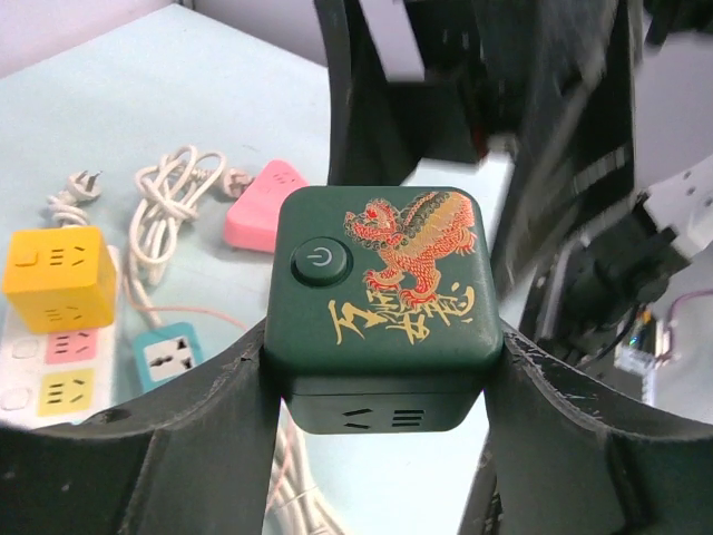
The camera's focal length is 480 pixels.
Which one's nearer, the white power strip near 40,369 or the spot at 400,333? spot at 400,333
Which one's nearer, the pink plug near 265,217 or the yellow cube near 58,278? yellow cube
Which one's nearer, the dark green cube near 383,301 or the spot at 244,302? dark green cube near 383,301
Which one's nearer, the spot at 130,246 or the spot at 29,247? spot at 29,247
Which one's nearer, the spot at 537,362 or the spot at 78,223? spot at 537,362
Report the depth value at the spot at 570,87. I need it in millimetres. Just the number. 149
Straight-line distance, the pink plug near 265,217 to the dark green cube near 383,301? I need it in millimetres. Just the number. 397
